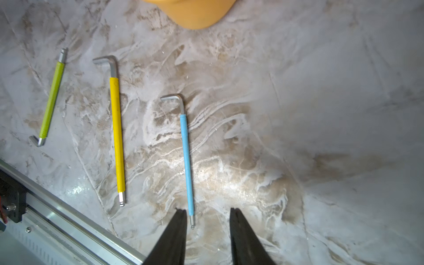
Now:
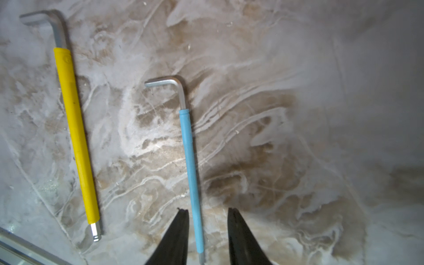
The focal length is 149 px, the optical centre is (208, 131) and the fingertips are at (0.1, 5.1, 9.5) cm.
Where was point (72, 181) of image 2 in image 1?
[109, 163]
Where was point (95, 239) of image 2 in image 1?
[121, 204]
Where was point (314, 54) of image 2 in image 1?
[259, 81]
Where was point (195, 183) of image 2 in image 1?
[189, 163]
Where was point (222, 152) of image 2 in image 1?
[206, 143]
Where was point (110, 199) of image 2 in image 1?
[133, 176]
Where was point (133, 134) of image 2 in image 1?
[151, 130]
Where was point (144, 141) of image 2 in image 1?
[157, 135]
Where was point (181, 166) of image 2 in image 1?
[180, 152]
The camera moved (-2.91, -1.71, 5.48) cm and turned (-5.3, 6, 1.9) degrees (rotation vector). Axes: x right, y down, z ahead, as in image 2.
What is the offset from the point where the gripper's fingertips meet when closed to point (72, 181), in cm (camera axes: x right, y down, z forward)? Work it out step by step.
In image 1: (109, 163)
Lens distortion: small
Without the rotation = (109, 163) rotated by (5.3, -6, -1.9) degrees = (88, 154)
Shift in y = 154 - 181 = -27 px
Pixels from centre = 154 - 131 = 23 px
Depth = (focal length * move down - pixels from centre * move ahead) / shift = (149 * (-1.71) - 23 * 5.48) / (-27) = (-254.79 - 126.04) / (-27) = -380.83 / (-27) = 14.1 cm
Right of the camera: about -13.0 cm
Down from the camera: about 4.4 cm
From the fingertips = (right, down, depth) - fingertips = (-13.0, 4.4, 14.1) - (0.1, 5.1, 9.5) = (-13.1, -0.7, 4.6) cm
Between the fingers? no
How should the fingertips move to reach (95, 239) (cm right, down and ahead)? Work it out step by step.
In image 1: (121, 204)
Lens distortion: small
Without the rotation = (121, 204) rotated by (5.3, -6, -1.9) degrees = (105, 195)
Shift in y = 195 - 239 = -44 px
Pixels from centre = 195 - 131 = 64 px
Depth = (focal length * move down - pixels from centre * move ahead) / shift = (149 * (-1.71) - 64 * 5.48) / (-44) = (-254.79 - 350.72) / (-44) = -605.51 / (-44) = 13.8 cm
Right of the camera: about -10.5 cm
Down from the camera: about 9.3 cm
From the fingertips = (right, down, depth) - fingertips = (-10.5, 9.3, 13.8) - (0.1, 5.1, 9.5) = (-10.6, 4.2, 4.3) cm
Between the fingers? no
